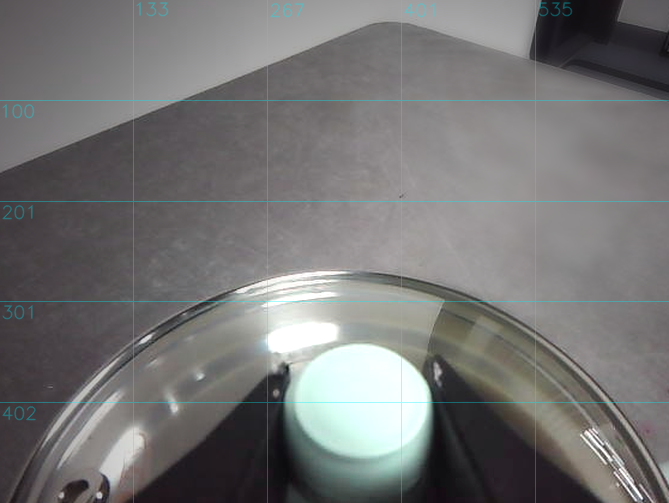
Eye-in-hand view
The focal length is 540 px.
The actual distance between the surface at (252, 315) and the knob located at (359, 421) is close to 3.2 inches.
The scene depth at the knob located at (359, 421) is 4.0 inches.
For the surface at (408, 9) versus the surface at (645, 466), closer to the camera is the surface at (645, 466).
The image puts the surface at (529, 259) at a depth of 16.6 inches.
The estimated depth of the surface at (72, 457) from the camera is 5.8 inches.
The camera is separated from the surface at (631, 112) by 24.1 inches.
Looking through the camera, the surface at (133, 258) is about 16.4 inches away.
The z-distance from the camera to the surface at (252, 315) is 6.9 inches.
